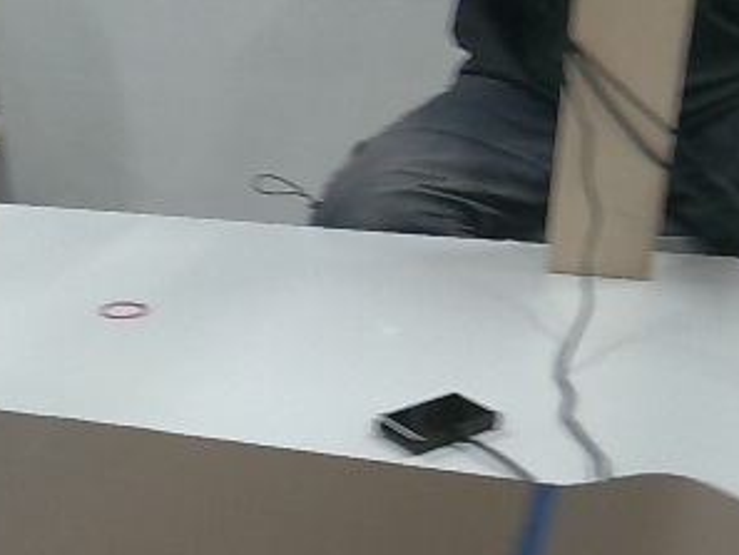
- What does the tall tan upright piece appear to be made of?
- It looks like it is made of wood or cardboard.
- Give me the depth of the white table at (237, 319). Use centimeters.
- 87.2 cm
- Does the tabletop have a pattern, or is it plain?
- The tabletop is plain white with no obvious pattern.
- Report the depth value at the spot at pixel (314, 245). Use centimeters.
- 103.5 cm
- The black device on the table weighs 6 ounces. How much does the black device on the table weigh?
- The black device weighs 6 ounces.
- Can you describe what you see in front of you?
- A white table holds a small red ring, a black box-shaped device with a cable, and a tan upright board with a grey cord, while a person in dark clothing is behind it.
